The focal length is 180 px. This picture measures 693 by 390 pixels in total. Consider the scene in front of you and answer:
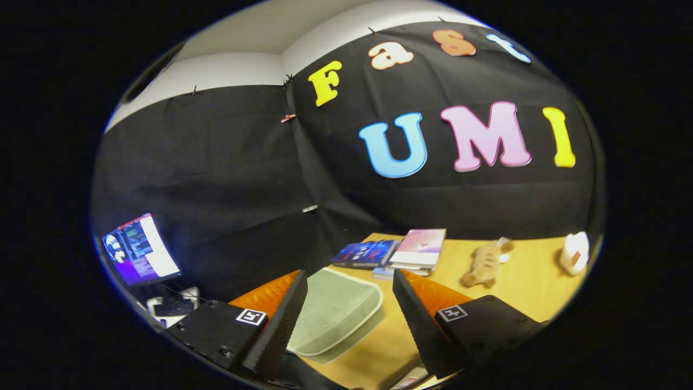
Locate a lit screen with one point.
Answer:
(139, 250)

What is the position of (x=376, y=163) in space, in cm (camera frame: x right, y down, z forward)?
(12.9, -22.7, 90.0)

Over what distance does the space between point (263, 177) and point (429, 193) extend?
955mm

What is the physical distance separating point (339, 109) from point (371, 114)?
0.746 feet

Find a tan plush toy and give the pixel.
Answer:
[484, 264]

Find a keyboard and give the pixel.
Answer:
[172,307]

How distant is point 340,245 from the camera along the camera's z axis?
1.250 meters

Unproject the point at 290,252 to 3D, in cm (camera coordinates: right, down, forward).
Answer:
(-39.8, 37.7, 106.3)

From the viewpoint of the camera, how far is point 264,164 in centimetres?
102.4

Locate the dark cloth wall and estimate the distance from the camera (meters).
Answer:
[216,179], 0.799 meters

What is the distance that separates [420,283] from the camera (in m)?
0.110

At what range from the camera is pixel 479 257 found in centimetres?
44.9

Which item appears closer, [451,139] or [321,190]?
[451,139]

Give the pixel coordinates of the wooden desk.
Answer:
(530, 281)

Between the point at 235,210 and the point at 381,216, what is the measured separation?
2.843ft

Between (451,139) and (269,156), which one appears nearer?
(451,139)

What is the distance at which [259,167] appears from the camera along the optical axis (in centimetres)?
99.7

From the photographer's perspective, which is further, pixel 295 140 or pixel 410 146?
pixel 295 140

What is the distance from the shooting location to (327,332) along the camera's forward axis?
247mm

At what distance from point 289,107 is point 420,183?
46.45 inches

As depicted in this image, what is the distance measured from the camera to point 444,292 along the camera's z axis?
9.1 centimetres

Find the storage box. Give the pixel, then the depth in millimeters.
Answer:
(335, 311), 288 millimeters

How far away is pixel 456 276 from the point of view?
0.469m
